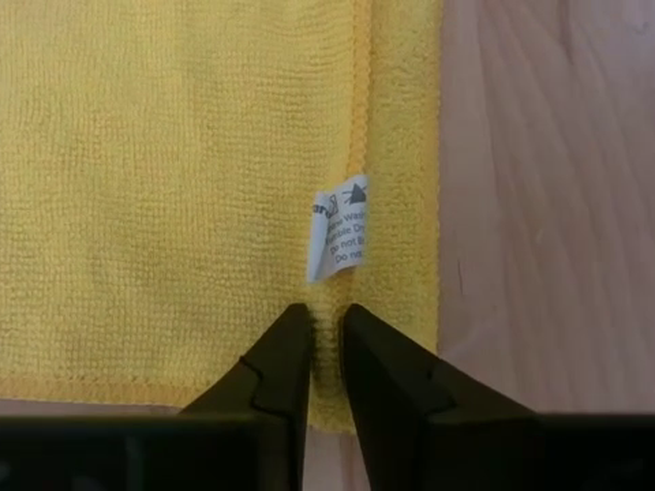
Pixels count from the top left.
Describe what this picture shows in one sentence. A dark two-fingered gripper is at the edge of a folded yellow cloth with a small white care tag, lying on a light wooden surface.
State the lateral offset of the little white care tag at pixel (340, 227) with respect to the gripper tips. 4 millimeters to the right
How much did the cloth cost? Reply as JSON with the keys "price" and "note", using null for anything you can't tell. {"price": null, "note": "The price of the cloth can't be told from the photo."}
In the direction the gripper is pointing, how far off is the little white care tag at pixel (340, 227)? ~11 millimeters
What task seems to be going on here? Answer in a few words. Folding or unfolding a cloth
